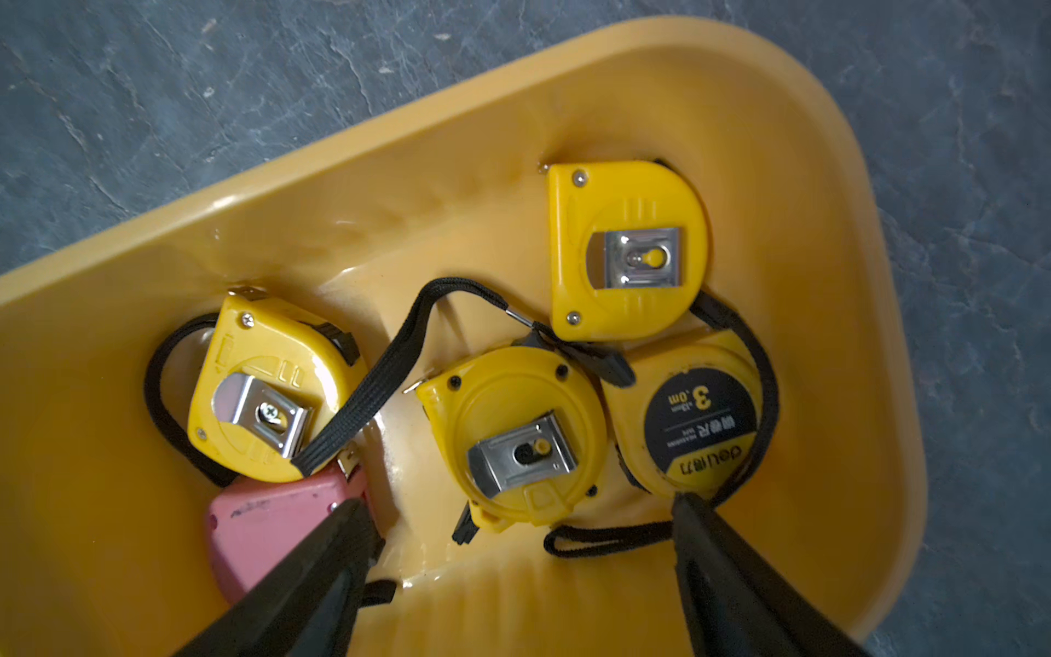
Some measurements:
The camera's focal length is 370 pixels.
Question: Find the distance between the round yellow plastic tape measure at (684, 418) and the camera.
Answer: 13.0 centimetres

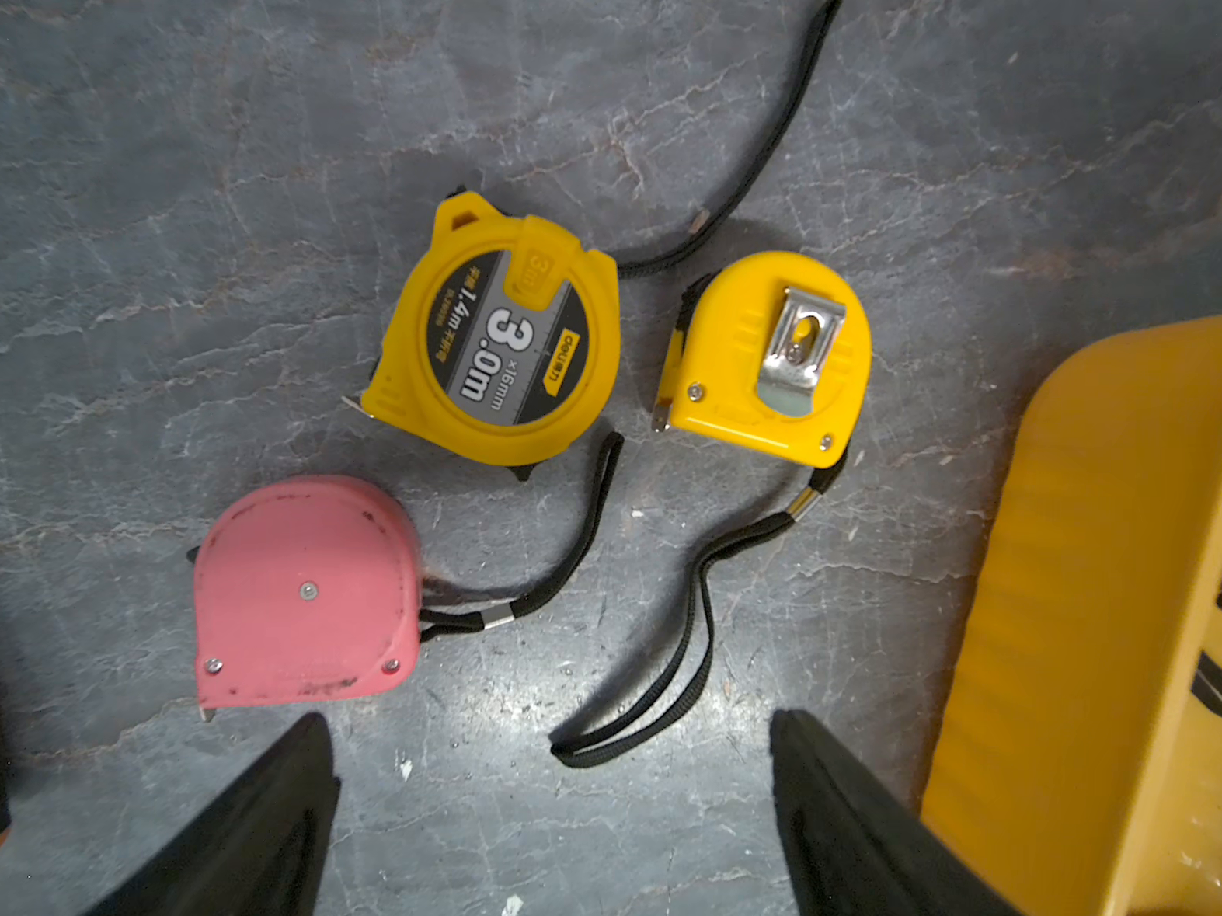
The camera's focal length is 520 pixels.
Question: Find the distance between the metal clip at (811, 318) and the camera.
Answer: 14.7 centimetres

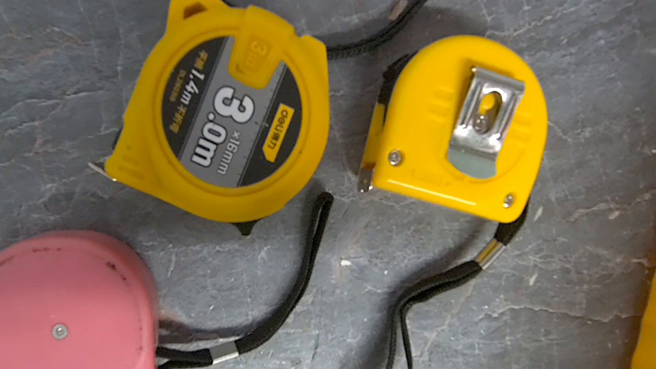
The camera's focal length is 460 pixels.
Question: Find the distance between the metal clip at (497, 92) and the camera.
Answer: 14.9 centimetres

